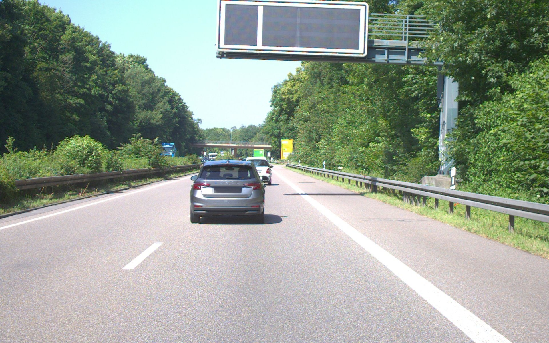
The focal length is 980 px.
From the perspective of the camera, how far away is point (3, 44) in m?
76.9

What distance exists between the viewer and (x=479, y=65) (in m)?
30.8

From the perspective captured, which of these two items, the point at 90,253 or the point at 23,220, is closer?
the point at 90,253

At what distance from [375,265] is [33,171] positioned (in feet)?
59.5

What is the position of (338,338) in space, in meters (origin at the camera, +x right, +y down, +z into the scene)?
(0.55, 1.43, 8.23)

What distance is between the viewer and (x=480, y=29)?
30699 mm

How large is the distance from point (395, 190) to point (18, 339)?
32108 millimetres

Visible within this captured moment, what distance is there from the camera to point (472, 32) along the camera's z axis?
2887 cm

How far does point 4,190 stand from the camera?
25.6 meters

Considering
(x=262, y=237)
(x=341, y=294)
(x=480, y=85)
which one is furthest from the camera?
(x=480, y=85)

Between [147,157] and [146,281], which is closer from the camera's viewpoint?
[146,281]

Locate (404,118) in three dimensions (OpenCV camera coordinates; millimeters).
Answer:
(7242, -2712, 53723)

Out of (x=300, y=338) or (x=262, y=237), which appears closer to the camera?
(x=300, y=338)

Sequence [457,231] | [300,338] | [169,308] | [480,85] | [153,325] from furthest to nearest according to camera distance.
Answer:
[480,85] → [457,231] → [169,308] → [153,325] → [300,338]

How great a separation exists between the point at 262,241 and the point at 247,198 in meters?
3.52

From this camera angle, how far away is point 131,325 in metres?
8.76

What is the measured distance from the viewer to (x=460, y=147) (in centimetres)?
3324

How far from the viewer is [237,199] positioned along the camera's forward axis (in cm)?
2090

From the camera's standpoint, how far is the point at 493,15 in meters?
29.5

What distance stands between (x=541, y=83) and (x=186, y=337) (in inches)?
789

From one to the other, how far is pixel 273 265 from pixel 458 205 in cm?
1244

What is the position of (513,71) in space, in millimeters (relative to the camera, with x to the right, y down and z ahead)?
(6877, -2753, 28006)

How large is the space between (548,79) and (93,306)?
17.8 metres
